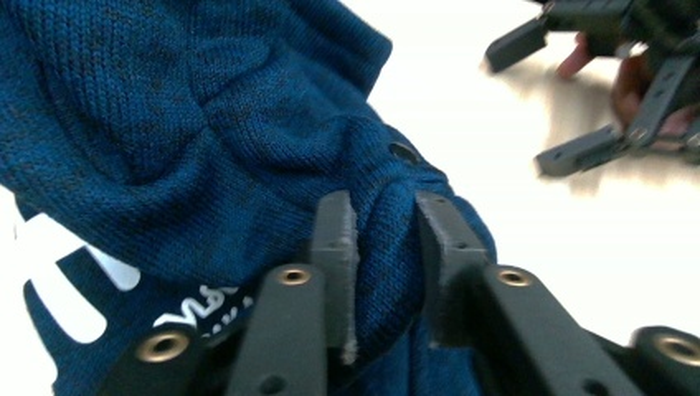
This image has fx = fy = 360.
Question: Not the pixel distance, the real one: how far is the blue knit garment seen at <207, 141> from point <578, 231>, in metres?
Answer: 0.201 m

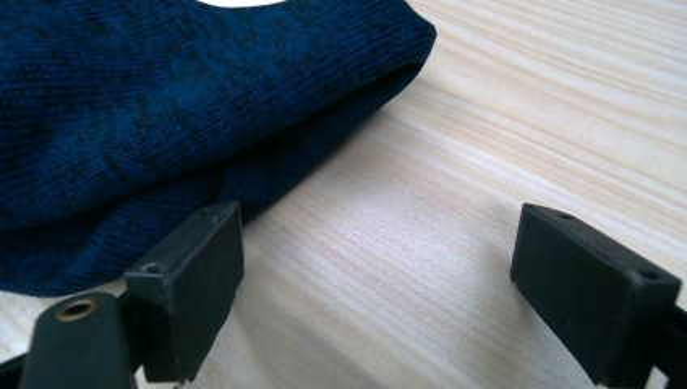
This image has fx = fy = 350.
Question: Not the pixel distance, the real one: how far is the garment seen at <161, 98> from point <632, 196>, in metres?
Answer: 0.153 m

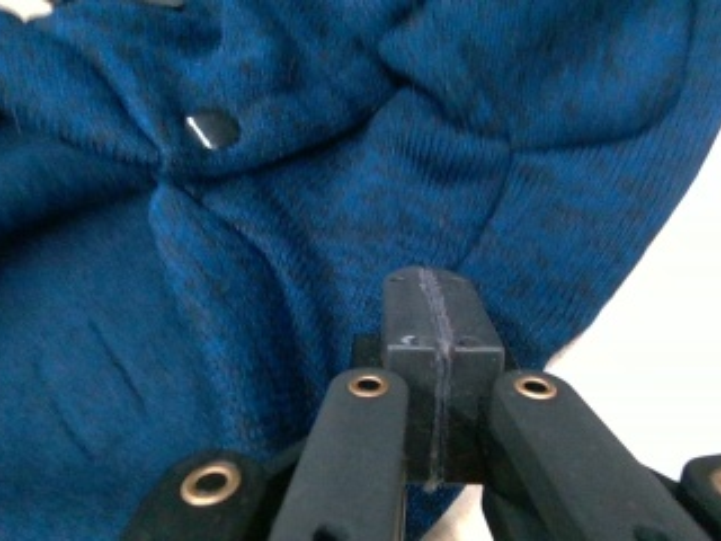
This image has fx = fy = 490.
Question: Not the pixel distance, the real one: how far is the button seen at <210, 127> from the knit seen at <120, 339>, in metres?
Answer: 0.071 m

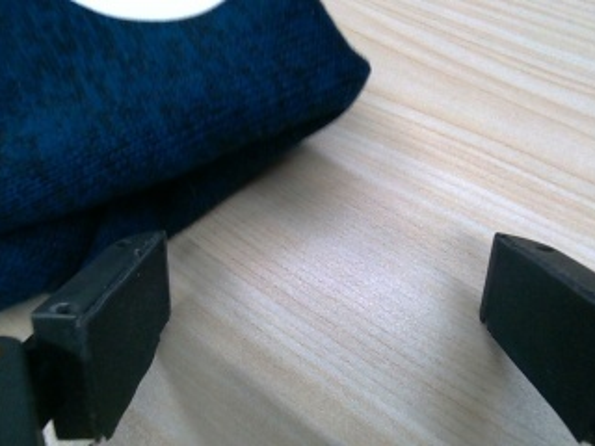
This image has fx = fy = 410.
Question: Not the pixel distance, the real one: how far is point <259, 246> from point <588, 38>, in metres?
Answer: 0.154 m

